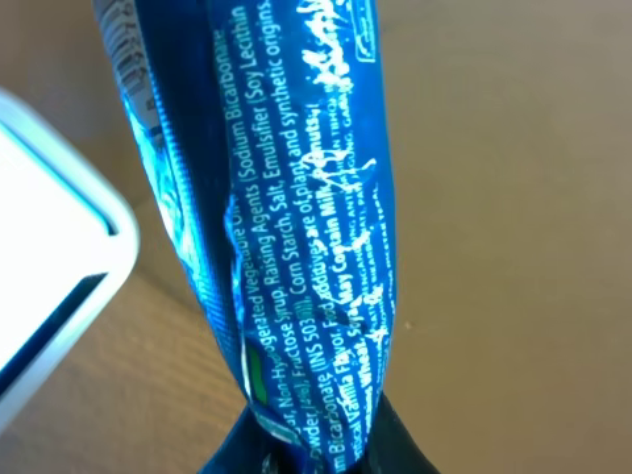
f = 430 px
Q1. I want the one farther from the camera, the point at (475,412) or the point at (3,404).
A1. point at (475,412)

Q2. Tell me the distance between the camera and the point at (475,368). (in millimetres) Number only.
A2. 370

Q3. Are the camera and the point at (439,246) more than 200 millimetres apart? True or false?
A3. true

